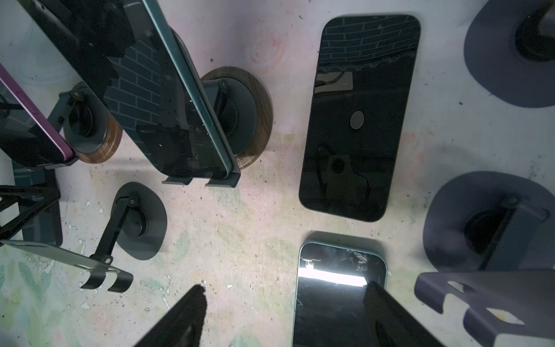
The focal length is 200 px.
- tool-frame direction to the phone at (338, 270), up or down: down
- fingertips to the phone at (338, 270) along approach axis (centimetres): 5
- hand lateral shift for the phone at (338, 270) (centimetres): right 5
